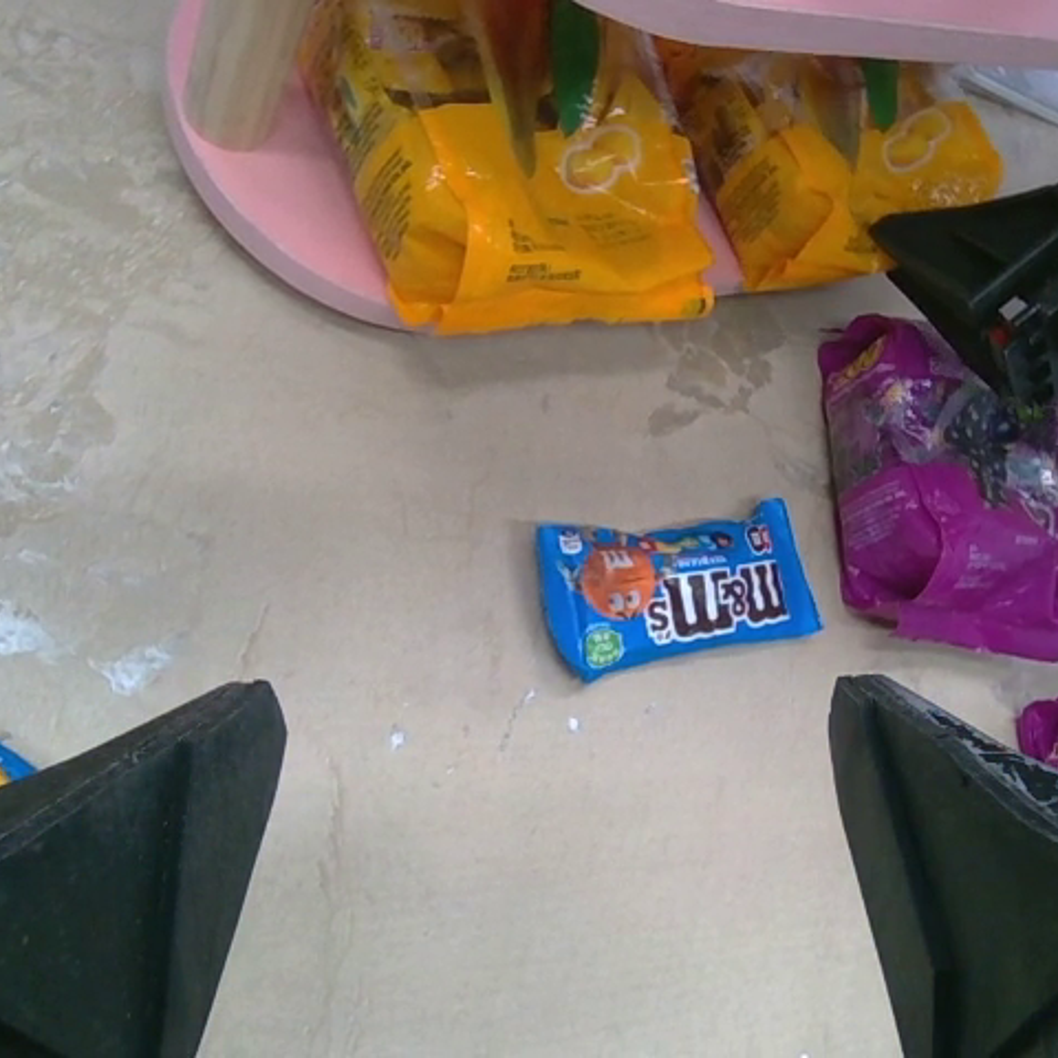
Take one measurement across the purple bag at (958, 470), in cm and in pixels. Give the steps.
Real size ≈ 14.9 cm
Edges: (946, 347), (977, 649)
Apparent size = √((977 - 946)² + (649 - 347)²) = 304 px
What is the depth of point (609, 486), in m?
0.411
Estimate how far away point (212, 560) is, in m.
0.318
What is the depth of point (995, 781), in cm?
9.6
